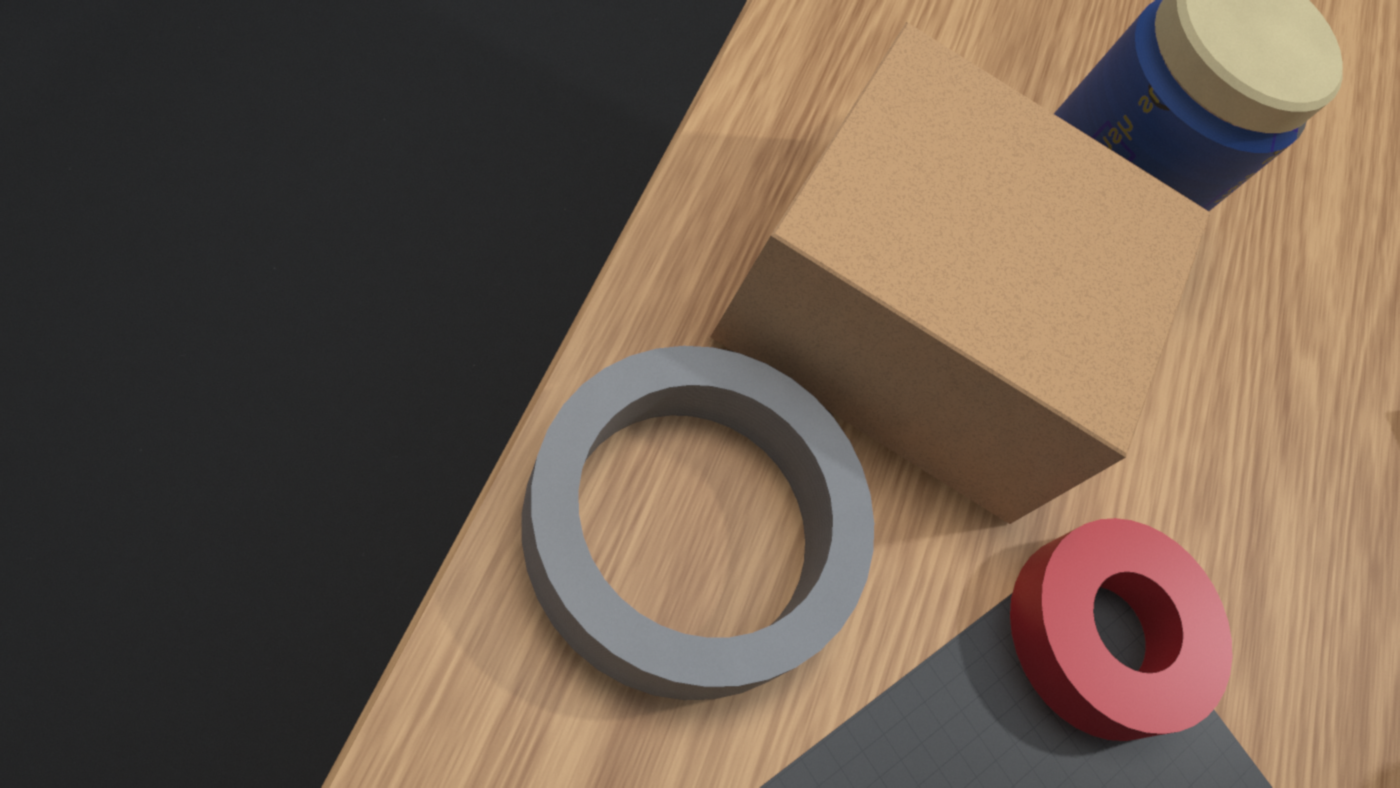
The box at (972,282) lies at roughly 31.2 centimeters from the camera.
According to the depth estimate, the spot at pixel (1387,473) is 41.3 centimeters from the camera.
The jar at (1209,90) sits 34.0 centimeters from the camera.
